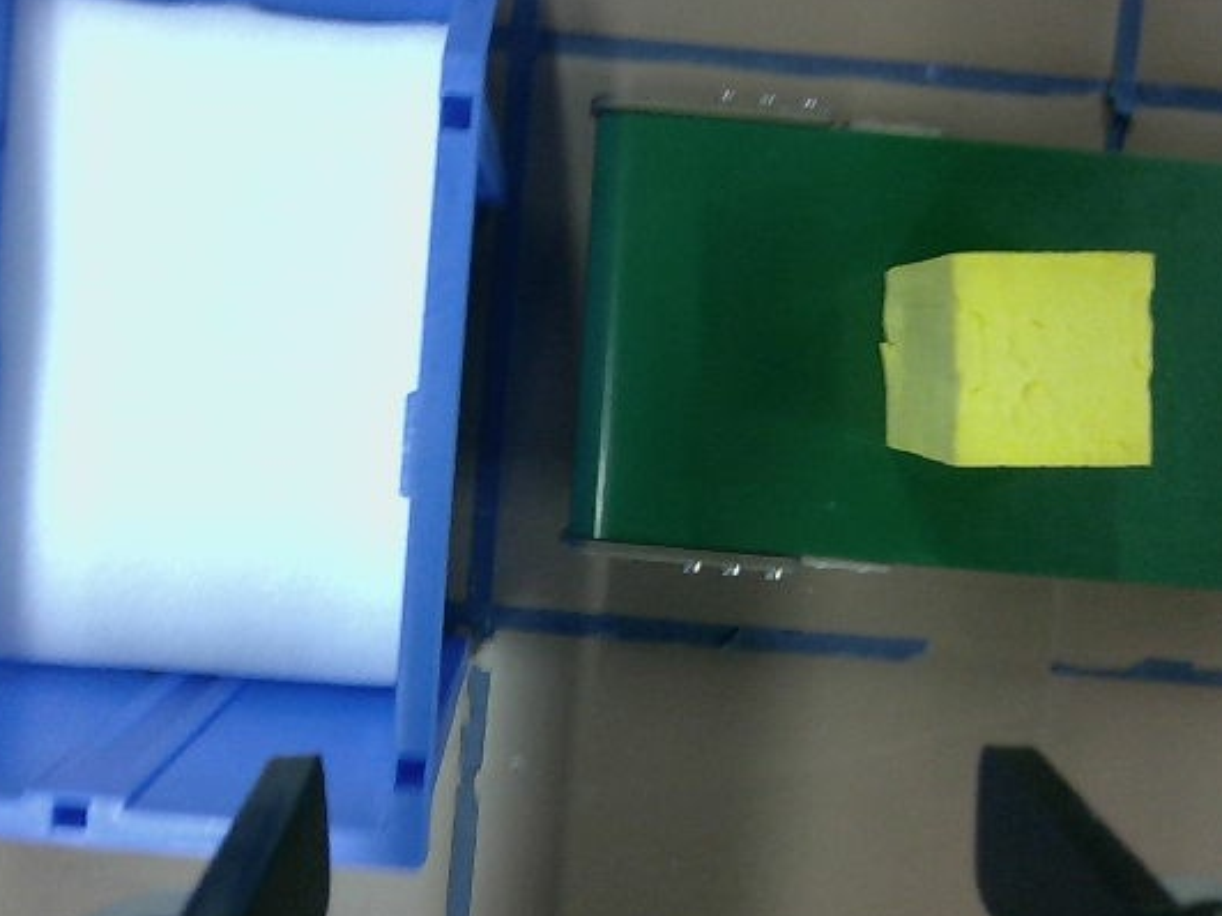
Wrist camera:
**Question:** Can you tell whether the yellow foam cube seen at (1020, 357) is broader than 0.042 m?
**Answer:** yes

